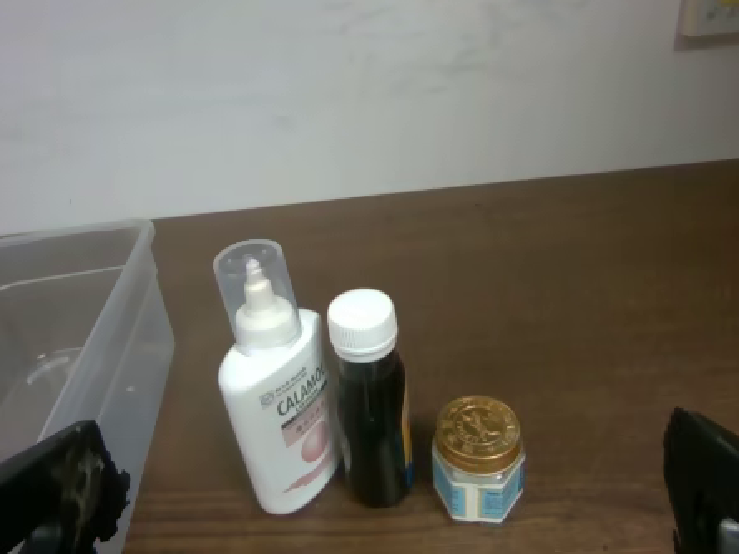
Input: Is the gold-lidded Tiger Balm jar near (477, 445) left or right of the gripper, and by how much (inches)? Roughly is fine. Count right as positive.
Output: 2
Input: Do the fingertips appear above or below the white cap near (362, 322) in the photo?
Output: below
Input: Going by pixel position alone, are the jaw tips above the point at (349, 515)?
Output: yes
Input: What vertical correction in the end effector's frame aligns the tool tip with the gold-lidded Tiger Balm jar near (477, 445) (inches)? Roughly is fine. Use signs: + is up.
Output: -4
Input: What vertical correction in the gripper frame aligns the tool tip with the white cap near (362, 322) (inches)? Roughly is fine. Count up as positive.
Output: -2
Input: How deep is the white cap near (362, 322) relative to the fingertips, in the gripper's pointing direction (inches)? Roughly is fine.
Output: 5
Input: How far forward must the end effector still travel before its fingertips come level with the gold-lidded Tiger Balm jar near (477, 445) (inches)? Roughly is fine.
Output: 4
